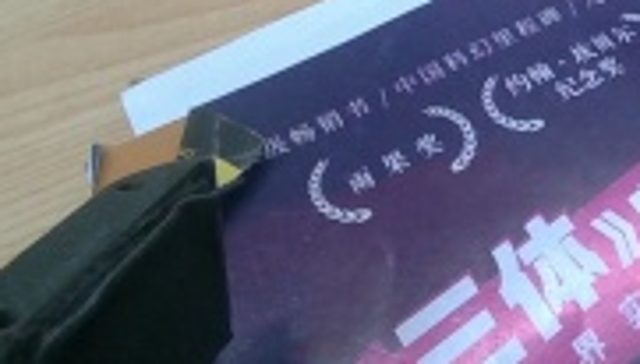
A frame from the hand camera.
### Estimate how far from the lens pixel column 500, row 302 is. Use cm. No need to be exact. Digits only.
12

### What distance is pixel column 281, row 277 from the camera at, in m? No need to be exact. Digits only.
0.13

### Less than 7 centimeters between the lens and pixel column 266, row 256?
No.

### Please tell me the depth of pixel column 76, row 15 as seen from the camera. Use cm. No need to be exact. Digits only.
21

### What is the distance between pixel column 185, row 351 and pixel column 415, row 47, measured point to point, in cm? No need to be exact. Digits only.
8

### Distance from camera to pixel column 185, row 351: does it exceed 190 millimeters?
No.

